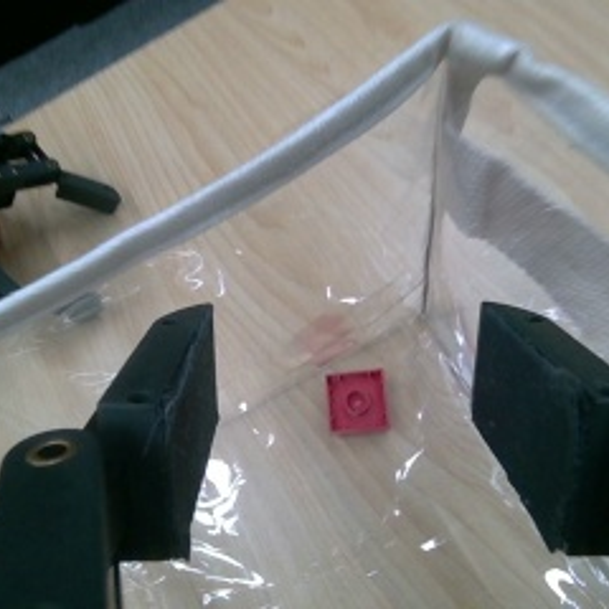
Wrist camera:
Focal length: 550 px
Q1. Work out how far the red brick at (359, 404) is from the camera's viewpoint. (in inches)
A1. Roughly 11.5 inches.

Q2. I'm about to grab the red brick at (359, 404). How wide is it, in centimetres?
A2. About 3.2 centimetres across.

